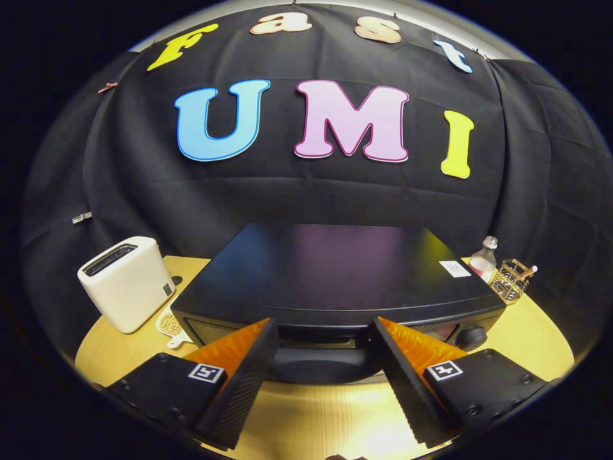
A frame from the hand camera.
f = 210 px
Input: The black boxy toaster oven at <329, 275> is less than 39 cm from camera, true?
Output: yep
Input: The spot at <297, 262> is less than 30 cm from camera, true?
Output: yep
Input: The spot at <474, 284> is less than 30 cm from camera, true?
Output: yep
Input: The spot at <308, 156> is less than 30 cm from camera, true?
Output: nope
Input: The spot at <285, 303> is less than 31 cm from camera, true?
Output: yep
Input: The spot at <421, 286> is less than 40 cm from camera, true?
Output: yep
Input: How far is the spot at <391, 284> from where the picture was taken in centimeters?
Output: The spot at <391, 284> sits about 17.6 cm away.
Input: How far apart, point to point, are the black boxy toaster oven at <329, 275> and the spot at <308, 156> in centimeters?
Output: It's about 48.5 cm.
